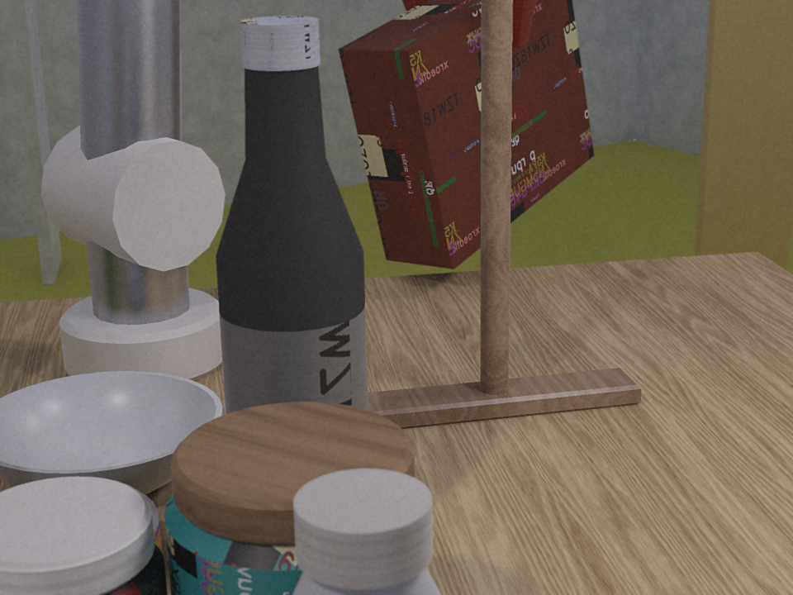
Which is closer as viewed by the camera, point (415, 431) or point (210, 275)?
point (415, 431)

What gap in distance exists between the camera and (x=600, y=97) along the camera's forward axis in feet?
16.597

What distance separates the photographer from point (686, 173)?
463.9 cm

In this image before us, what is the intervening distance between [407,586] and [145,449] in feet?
1.351

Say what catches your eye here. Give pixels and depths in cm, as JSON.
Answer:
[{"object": "box", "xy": [439, 122], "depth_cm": 86.0}, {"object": "bowl", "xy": [102, 426], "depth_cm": 67.7}]

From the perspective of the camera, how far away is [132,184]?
711 millimetres

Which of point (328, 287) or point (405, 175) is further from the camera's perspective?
point (405, 175)

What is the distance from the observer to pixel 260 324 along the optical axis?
506 millimetres

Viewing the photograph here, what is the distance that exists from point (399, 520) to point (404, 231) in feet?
2.104

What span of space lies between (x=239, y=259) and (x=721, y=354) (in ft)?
1.278

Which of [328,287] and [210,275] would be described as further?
[210,275]

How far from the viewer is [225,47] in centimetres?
418.4

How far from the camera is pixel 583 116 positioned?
1008 millimetres

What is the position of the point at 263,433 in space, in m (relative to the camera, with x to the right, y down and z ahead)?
(-0.044, 0.045, 0.424)

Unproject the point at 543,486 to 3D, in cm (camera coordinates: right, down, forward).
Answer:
(7.1, 9.1, 62.7)

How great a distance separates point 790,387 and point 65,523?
0.475m

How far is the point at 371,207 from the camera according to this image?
426.2cm

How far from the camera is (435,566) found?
1.829ft
